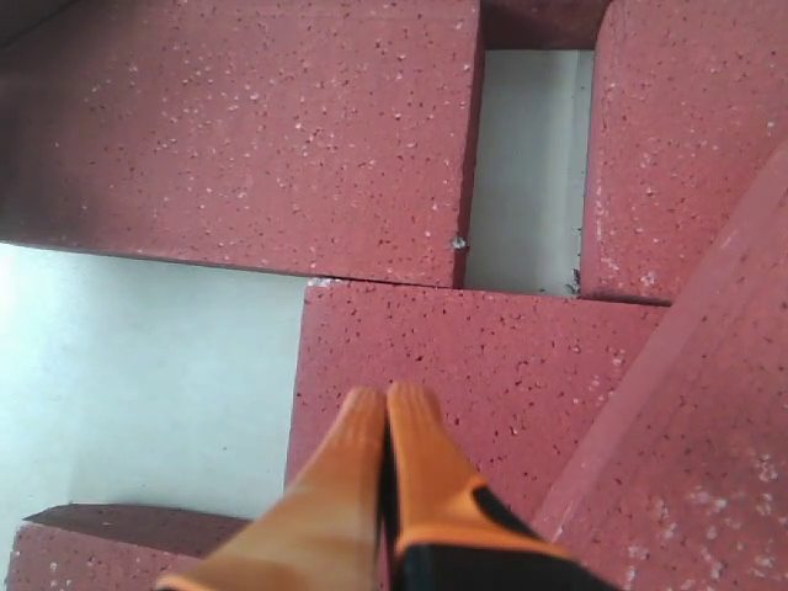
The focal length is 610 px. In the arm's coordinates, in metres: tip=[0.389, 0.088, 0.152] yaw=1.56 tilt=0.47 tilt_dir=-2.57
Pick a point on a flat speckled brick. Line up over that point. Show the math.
Flat speckled brick: at (491, 358)
Where the gripper would land: (467, 362)
Offset right in the picture ≈ 0.010 m
Offset up in the picture ≈ 0.002 m
Picture right, in the arm's axes = (cos(yaw), sin(yaw)) = (cos(1.56), sin(1.56)) = (0.011, 1.000)
Picture up, in the arm's axes = (-sin(yaw), cos(yaw)) = (-1.000, 0.011)
Move = offset right · picture right + offset up · picture up = 0.010 · (0.011, 1.000) + 0.002 · (-1.000, 0.011) = (-0.002, 0.010) m
Target = tip + move = (0.389, 0.088) + (-0.002, 0.010) = (0.387, 0.098) m
Distance to move = √((-0.002)² + 0.010²) = 0.010 m
Already lined up (within 0.02 m)? 0.010 < 0.02, so yes
